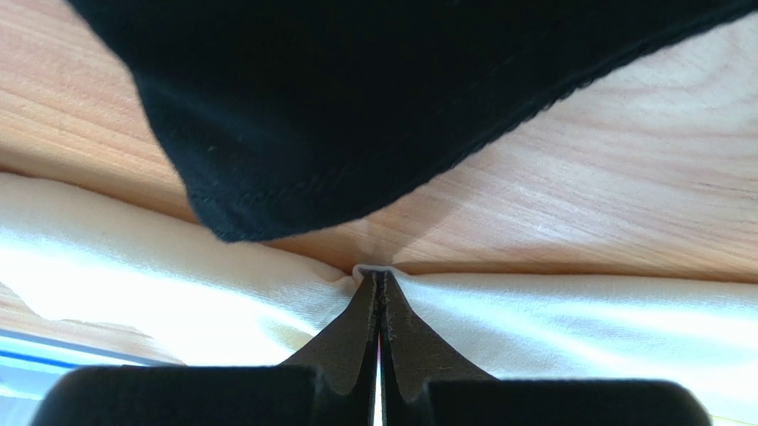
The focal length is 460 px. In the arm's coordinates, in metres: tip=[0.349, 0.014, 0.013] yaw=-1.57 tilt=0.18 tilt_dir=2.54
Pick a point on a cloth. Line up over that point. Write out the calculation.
Cloth: pixel (99, 261)
Going straight down, the gripper lands at: (380, 273)
Error right in the image ≈ -0.078 m
Error up in the image ≈ 0.020 m
Image right, in the arm's axes = (cos(yaw), sin(yaw)) = (cos(-1.57), sin(-1.57)) = (0.001, -1.000)
Image up, in the arm's axes = (-sin(yaw), cos(yaw)) = (1.000, 0.001)
Move = error right * image right + error up * image up = -0.078 * (0.001, -1.000) + 0.020 * (1.000, 0.001) = (0.020, 0.078) m
New position = tip + move = (0.349, 0.014) + (0.020, 0.078) = (0.369, 0.092) m
Distance to move = sqrt(0.020^2 + 0.078^2) = 0.081 m
Lined up before the move (within 0.02 m)? 0.081 >= 0.02, so no
